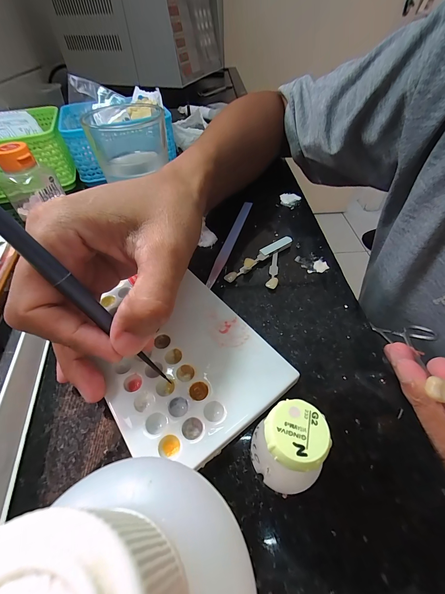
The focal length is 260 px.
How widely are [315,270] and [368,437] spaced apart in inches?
5.04

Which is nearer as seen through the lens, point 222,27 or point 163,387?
point 163,387

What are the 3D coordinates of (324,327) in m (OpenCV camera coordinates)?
(0.072, 0.022, 0.182)

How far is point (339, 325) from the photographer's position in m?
0.183

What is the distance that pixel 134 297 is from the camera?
0.369ft

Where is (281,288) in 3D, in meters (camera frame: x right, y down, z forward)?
(0.047, -0.007, 0.208)

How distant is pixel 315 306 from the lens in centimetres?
19.5

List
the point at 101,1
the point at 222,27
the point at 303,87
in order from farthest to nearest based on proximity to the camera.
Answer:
the point at 222,27
the point at 101,1
the point at 303,87

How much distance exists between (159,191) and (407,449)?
0.600ft

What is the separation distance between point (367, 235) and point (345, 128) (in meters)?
0.388

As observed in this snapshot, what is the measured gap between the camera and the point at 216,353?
15.9cm

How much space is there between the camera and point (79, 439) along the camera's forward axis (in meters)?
0.140

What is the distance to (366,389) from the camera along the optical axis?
0.153m

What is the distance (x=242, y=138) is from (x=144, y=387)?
227 mm

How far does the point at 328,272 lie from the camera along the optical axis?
219 millimetres

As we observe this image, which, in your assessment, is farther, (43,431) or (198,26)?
(198,26)

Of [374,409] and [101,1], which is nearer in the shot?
[374,409]

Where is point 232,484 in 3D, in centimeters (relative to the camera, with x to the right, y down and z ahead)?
(0.5, 8.9, 12.4)

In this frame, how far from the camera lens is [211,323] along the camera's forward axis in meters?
0.174

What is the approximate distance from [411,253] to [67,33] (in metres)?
1.023

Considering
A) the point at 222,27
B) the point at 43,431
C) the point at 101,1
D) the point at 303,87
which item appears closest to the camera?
the point at 43,431

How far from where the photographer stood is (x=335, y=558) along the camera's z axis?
10.7 centimetres

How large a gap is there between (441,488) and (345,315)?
4.01 inches
